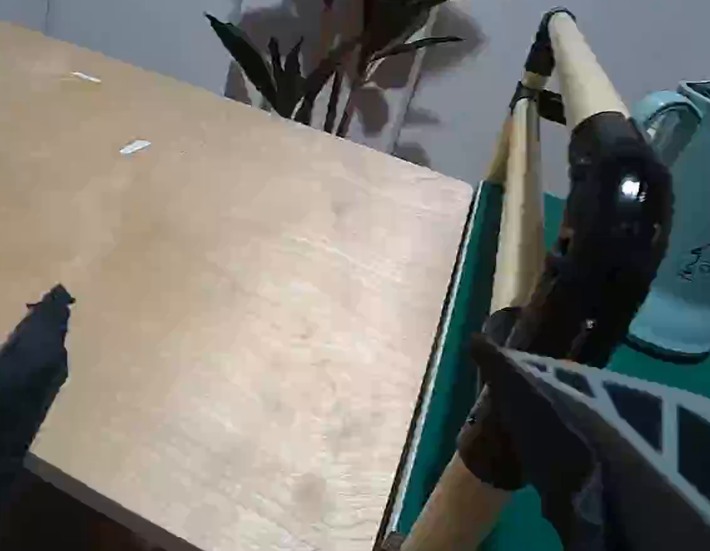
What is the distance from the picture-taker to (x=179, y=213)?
0.548 metres

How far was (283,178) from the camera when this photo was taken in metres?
0.669

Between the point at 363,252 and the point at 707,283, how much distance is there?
292 millimetres

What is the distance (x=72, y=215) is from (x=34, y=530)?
77.8 centimetres

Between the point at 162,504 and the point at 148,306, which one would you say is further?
the point at 148,306

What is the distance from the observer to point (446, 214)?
0.706 meters

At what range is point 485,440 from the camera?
0.764ft

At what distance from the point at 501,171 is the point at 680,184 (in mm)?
297

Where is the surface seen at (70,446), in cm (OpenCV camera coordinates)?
(-15.4, 9.7, 32.5)

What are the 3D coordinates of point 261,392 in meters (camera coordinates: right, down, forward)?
(-0.060, 0.078, 0.401)

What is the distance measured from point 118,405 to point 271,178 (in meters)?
0.358

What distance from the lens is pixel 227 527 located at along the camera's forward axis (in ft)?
1.042

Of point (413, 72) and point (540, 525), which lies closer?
point (540, 525)

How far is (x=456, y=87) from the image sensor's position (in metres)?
1.708

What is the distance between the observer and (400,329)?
0.500m

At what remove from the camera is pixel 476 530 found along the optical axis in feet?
0.834

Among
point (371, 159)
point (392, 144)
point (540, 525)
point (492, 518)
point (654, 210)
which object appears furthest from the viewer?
point (392, 144)

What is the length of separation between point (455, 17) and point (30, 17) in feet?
4.584

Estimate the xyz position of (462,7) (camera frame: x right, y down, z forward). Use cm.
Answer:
(30.7, -72.2, 160.1)

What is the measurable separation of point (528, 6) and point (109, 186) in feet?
4.524

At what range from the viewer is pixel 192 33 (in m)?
1.792

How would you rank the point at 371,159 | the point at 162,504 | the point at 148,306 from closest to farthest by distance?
the point at 162,504 → the point at 148,306 → the point at 371,159

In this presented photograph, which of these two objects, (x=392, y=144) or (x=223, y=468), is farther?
(x=392, y=144)
